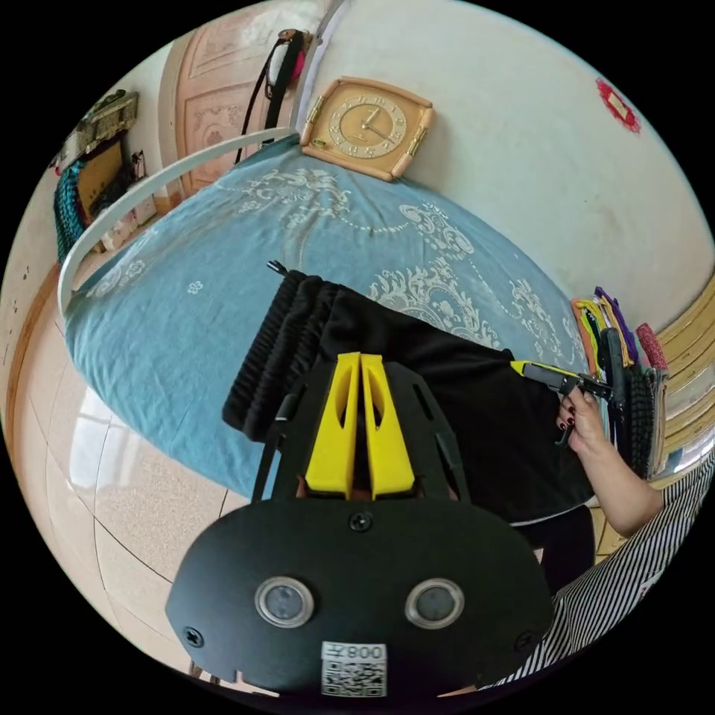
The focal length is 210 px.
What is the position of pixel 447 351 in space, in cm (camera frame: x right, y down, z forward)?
(20.5, -3.2, 46.3)

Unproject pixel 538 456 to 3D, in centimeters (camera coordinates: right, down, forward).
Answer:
(50.4, 25.8, 42.8)

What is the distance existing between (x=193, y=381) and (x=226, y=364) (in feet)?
0.23

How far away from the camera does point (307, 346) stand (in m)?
0.33

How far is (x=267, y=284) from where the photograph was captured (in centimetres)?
41.5

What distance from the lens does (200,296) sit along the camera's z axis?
14.15 inches

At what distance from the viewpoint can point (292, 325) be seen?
329mm

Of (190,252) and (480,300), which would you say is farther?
(480,300)

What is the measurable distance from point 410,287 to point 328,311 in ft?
0.99

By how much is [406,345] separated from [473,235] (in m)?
0.88

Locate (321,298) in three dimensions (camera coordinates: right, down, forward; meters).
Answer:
(-0.068, -0.118, 0.358)

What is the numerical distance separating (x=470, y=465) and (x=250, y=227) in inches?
32.03

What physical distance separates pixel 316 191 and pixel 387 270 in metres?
0.48

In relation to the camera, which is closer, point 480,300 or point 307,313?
point 307,313

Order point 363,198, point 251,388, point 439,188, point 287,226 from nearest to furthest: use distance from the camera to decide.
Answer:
point 251,388 → point 287,226 → point 363,198 → point 439,188

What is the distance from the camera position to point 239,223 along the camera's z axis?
0.47 metres

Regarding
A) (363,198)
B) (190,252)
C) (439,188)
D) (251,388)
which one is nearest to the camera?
(251,388)

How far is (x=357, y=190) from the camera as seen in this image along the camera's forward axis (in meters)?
0.71

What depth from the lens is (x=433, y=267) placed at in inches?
24.65

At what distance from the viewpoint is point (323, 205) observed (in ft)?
1.98

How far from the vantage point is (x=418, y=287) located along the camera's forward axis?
56.1 cm

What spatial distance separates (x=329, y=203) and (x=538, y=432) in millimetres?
1001

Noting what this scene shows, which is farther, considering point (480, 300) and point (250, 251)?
point (480, 300)
